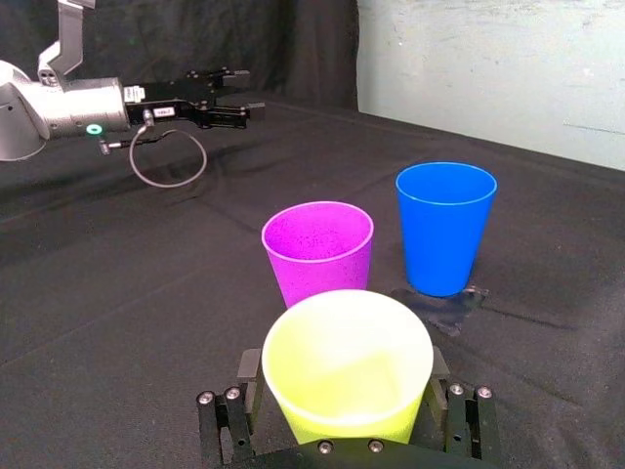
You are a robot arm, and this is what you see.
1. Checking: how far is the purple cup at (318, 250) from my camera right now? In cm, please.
26
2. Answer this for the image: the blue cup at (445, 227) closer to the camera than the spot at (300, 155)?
Yes.
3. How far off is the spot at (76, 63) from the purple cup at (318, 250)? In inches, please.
12
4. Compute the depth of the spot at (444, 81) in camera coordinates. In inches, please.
33
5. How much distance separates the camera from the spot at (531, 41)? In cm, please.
66
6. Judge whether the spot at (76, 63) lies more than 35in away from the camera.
No.
